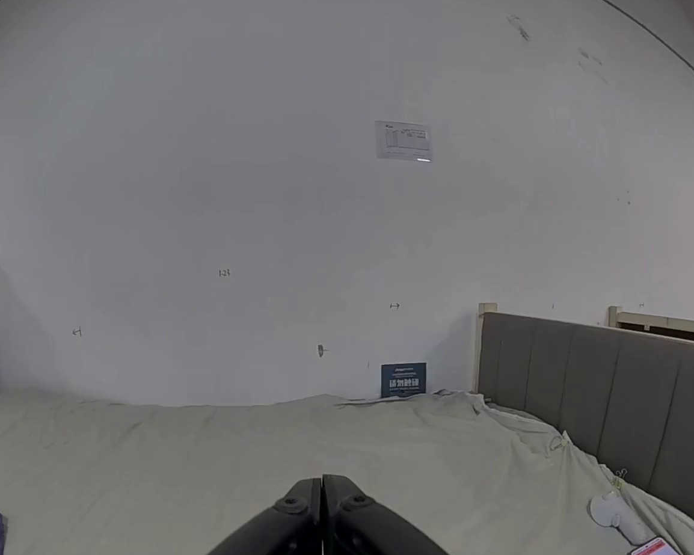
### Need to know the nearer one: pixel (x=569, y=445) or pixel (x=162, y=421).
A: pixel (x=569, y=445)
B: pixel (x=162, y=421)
A: pixel (x=569, y=445)

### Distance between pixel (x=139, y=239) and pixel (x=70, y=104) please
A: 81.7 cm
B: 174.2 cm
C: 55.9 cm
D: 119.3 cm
A: 81.7 cm

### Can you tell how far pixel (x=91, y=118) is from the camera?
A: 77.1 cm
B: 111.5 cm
B: 111.5 cm

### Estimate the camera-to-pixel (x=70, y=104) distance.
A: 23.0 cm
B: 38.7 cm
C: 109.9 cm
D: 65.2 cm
C: 109.9 cm

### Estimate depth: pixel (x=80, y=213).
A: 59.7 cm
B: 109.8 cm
B: 109.8 cm

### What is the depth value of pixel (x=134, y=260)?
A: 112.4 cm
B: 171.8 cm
A: 112.4 cm

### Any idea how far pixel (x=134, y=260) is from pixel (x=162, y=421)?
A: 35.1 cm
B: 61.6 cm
B: 61.6 cm

